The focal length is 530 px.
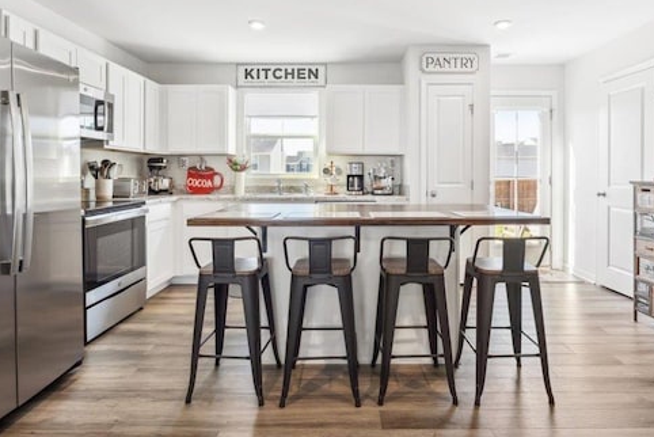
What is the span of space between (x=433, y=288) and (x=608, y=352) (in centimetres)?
143

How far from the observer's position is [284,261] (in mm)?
3129

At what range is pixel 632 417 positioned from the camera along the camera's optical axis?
2.44 m

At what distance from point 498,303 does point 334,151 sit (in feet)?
7.92

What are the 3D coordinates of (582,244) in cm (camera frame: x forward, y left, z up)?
(561, -280, -29)

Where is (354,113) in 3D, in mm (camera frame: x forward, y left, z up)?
(5775, -313, 1161)

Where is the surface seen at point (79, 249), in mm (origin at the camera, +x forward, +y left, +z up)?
(3171, 1441, -176)

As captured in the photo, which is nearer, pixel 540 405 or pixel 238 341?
pixel 540 405

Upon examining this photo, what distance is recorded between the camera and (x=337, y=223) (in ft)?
8.61

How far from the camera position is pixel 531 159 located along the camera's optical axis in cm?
622

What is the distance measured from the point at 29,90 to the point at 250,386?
187 cm

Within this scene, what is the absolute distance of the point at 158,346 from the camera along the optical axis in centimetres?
366

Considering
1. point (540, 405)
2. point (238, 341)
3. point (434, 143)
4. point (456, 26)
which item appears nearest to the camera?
point (540, 405)

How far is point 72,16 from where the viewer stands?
4424 millimetres

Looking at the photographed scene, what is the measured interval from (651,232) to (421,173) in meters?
2.21

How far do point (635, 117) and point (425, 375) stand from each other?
3237 millimetres

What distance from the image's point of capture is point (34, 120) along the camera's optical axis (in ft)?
8.68

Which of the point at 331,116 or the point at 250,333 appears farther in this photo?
the point at 331,116

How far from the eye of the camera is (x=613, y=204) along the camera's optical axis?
195 inches

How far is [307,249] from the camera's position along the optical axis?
122 inches

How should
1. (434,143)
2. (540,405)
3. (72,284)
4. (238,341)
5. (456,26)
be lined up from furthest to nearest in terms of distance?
(434,143), (456,26), (238,341), (72,284), (540,405)

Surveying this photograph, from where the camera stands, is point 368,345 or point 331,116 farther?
point 331,116

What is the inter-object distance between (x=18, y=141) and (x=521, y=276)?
8.04ft
